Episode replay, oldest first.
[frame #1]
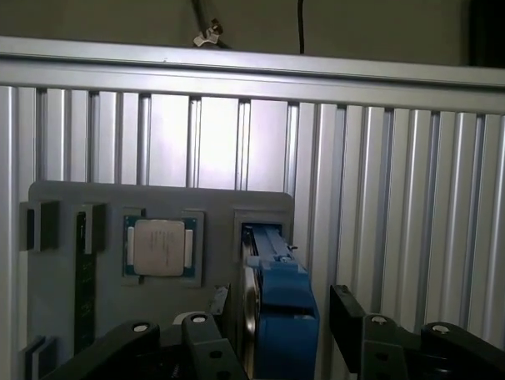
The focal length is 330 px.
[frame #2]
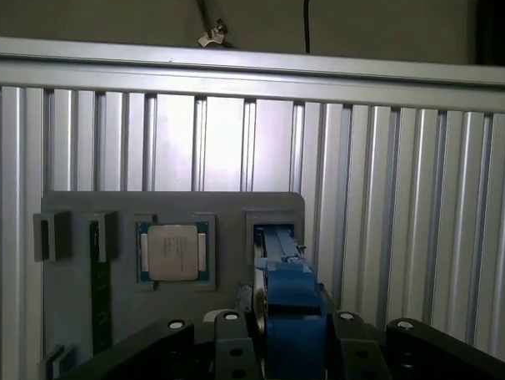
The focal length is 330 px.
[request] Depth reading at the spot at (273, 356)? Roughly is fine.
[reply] Approximately 4 inches.
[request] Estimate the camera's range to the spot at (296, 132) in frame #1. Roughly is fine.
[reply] Approximately 10 inches.
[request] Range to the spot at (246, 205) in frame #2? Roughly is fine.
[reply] Approximately 10 inches.
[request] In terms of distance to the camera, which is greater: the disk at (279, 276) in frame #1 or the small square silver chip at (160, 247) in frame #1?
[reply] The small square silver chip.
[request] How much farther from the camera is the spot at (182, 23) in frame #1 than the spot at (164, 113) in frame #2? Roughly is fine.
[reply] 28 inches.
